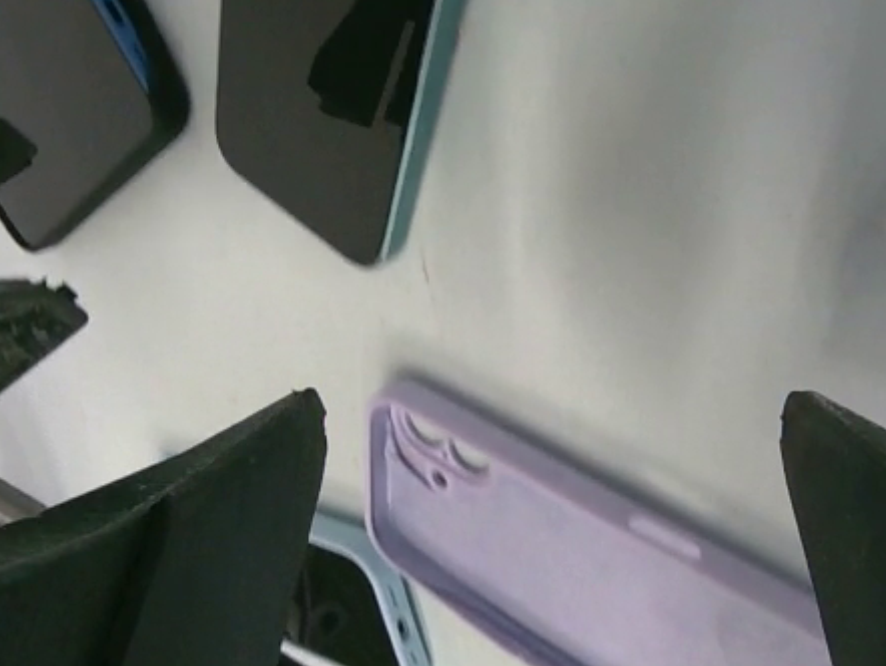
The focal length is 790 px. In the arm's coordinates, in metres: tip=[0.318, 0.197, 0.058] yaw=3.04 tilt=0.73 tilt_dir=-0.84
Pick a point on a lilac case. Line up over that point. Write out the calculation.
Lilac case: at (582, 566)
Going straight down, the gripper lands at: (650, 304)
Offset right in the picture: about -0.018 m
Offset up in the picture: about -0.090 m
Picture right, in the arm's axes = (cos(yaw), sin(yaw)) = (cos(3.04), sin(3.04)) = (-0.995, 0.101)
Picture up, in the arm's axes = (-sin(yaw), cos(yaw)) = (-0.101, -0.995)
Move = offset right * picture right + offset up * picture up = -0.018 * (-0.995, 0.101) + (-0.090) * (-0.101, -0.995) = (0.027, 0.088) m
Target = tip + move = (0.318, 0.197) + (0.027, 0.088) = (0.345, 0.285) m
Distance to move = sqrt(0.027^2 + 0.088^2) = 0.092 m
Already lined up (within 0.02 m)? 0.092 >= 0.02, so no
